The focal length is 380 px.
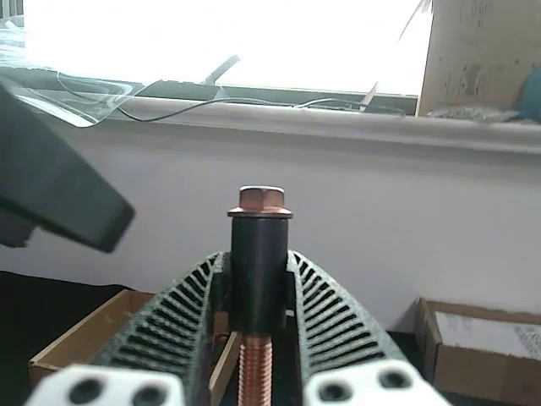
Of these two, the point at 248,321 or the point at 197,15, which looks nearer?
the point at 248,321

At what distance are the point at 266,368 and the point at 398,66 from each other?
0.648 meters

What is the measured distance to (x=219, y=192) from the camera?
521 millimetres

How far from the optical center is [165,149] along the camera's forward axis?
0.528 metres

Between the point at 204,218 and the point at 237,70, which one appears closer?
the point at 204,218

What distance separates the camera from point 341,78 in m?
0.684

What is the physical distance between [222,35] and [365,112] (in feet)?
1.243

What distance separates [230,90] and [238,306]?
2.042 feet

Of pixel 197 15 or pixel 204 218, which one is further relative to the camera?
pixel 197 15

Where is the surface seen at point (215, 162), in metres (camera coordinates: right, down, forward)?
(-0.069, -0.047, 0.515)

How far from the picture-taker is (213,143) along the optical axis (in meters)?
0.511

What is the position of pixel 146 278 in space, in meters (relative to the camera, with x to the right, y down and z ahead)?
(-0.176, 0.119, 0.563)

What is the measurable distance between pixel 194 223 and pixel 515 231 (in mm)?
398

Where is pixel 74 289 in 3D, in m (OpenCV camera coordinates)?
(-0.289, 0.139, 0.579)

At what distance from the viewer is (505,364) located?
379 mm

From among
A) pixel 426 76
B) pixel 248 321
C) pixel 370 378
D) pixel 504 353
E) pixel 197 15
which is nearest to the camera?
pixel 370 378

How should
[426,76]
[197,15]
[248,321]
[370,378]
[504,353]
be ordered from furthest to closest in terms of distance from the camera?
[197,15]
[426,76]
[504,353]
[248,321]
[370,378]

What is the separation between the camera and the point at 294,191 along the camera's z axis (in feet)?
1.633

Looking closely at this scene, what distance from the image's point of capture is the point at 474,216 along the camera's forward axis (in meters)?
0.453

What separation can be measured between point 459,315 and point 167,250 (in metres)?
0.392

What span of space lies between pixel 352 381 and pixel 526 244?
0.466 metres

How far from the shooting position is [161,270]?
1.825 feet

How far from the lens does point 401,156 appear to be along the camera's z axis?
1.509ft
